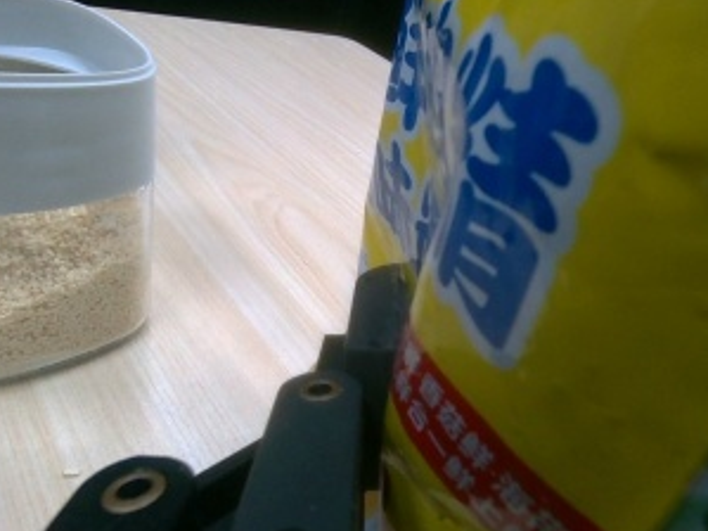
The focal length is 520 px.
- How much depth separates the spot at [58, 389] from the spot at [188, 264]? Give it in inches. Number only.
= 2.7
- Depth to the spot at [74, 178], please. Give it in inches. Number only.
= 5.7
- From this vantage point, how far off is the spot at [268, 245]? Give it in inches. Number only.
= 10.9
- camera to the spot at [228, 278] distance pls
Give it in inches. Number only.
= 9.7
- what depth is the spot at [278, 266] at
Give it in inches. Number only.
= 10.4
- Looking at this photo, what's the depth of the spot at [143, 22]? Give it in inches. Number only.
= 20.3
